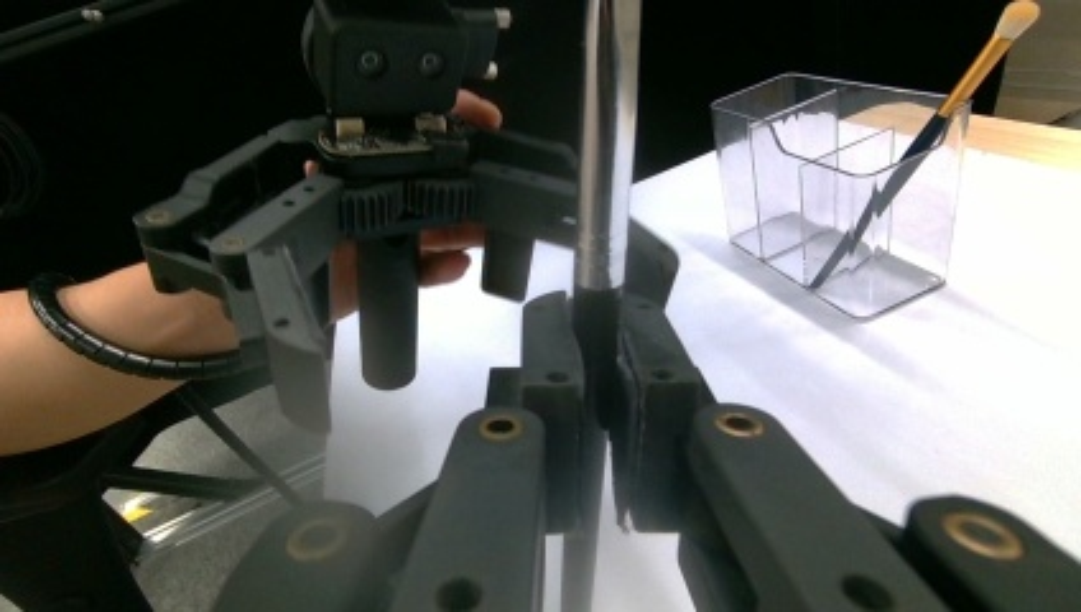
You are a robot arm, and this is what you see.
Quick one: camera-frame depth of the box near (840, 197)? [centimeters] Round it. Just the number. 27
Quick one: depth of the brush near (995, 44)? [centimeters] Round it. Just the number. 23
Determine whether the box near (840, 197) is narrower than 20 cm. yes
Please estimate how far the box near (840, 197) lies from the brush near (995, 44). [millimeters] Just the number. 83
